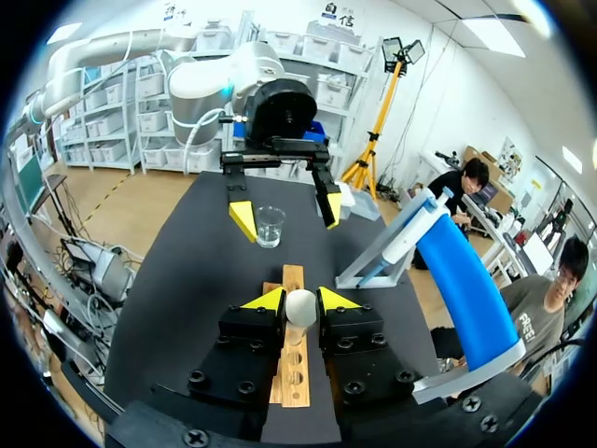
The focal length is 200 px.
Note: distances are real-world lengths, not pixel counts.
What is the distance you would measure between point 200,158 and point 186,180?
1.078 ft

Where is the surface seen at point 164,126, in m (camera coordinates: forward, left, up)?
(1.670, 1.579, 1.058)

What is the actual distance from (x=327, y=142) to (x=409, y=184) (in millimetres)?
1505

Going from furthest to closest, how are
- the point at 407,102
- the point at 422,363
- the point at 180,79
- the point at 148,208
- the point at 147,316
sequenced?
1. the point at 407,102
2. the point at 148,208
3. the point at 422,363
4. the point at 147,316
5. the point at 180,79

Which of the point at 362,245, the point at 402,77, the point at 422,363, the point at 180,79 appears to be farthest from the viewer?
the point at 402,77

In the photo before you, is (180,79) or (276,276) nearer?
(180,79)

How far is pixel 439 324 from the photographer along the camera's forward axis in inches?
44.80

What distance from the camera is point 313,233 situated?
548 mm

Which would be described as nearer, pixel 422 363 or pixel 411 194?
pixel 422 363

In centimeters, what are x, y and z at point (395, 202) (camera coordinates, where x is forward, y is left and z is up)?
(251.8, -130.1, 23.1)

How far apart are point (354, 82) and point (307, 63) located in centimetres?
52.8

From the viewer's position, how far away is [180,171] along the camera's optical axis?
1992 millimetres

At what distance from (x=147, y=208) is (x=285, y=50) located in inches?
75.40

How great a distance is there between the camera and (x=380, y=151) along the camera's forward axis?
2342 mm

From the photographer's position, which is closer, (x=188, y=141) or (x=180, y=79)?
(x=180, y=79)

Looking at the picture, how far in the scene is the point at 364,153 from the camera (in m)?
1.777

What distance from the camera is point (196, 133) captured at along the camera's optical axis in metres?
0.300

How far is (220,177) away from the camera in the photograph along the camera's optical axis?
675 millimetres

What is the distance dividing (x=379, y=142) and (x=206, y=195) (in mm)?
2301

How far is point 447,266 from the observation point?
204mm

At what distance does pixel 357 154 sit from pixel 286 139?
2348 mm

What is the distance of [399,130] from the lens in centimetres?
212.7

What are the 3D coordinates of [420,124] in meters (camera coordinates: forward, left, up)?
(2.073, -1.577, 1.257)
